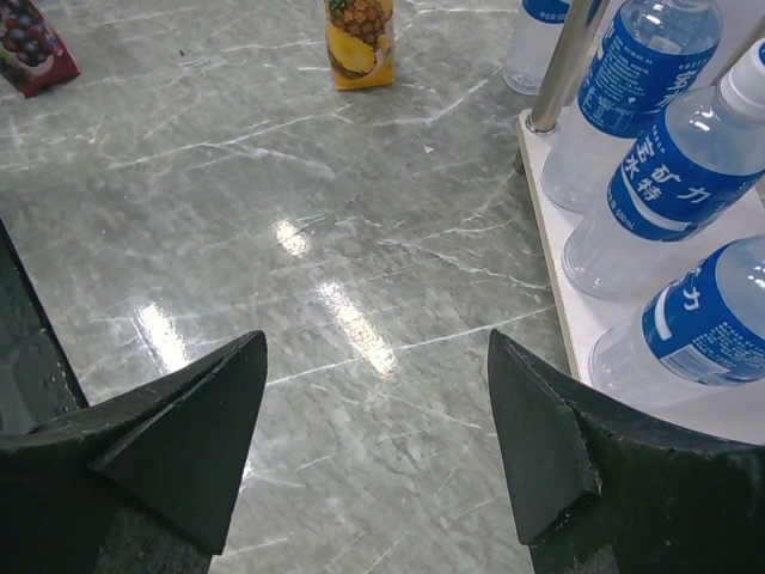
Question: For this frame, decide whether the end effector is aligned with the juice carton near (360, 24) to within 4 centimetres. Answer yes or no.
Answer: no

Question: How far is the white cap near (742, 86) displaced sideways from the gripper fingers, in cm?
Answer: 16.3 centimetres right

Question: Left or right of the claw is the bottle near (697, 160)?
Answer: right

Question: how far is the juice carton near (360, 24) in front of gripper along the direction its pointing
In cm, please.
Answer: 42.2 centimetres

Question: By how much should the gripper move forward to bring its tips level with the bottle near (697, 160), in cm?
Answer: 12.0 centimetres

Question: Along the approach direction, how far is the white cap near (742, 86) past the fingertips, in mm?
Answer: 124 millimetres

